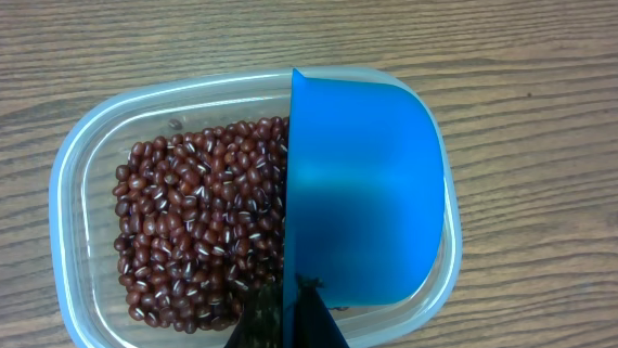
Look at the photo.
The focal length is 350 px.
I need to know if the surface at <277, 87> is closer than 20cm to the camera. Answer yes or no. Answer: yes
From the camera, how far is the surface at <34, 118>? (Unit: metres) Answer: 0.192
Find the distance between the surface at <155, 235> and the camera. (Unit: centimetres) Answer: 15.6
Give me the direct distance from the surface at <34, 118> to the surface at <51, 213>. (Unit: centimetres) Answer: 10.4
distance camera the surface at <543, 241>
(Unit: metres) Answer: 0.239
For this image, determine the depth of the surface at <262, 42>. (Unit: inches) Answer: 8.6
